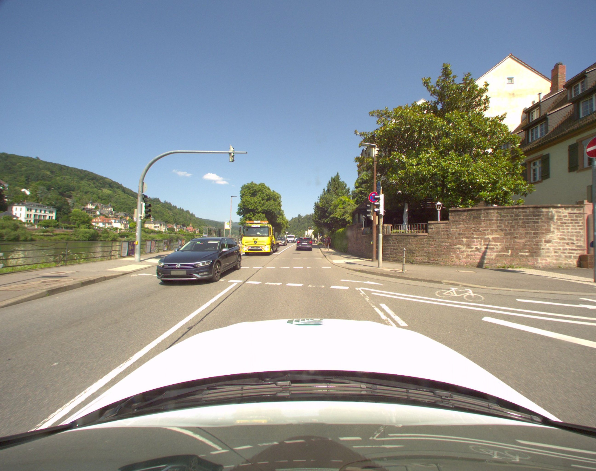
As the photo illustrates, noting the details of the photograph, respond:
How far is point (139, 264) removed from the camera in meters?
11.6

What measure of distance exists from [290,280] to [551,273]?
870 cm

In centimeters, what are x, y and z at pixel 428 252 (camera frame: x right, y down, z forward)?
(580, 83, 1026)

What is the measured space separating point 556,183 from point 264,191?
56602mm

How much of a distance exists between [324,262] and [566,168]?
14.0 m

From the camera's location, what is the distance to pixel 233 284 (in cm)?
713

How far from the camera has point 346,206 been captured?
25.0 metres

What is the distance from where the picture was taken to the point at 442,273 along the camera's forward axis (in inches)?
311

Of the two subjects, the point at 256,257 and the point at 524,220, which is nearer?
the point at 524,220

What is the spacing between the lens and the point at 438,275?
7.58m

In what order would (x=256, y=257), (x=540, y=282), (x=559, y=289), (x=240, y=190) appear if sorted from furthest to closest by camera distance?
(x=240, y=190), (x=256, y=257), (x=540, y=282), (x=559, y=289)

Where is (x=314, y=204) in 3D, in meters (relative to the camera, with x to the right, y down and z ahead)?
(2.13, -4.88, 37.14)

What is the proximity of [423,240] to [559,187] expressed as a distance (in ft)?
30.6

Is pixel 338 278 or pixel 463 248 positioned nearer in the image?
pixel 338 278

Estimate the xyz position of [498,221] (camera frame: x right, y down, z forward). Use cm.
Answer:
(788, -50, 895)

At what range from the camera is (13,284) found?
6.48 metres

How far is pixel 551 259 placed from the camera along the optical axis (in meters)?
8.52

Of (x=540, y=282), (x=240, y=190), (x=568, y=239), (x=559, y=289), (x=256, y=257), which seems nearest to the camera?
(x=559, y=289)

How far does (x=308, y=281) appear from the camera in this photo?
7382mm

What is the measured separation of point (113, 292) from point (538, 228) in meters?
14.7

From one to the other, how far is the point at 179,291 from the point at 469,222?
1114 centimetres

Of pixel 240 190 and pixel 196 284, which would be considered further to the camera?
pixel 240 190

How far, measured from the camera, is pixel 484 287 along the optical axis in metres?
6.12
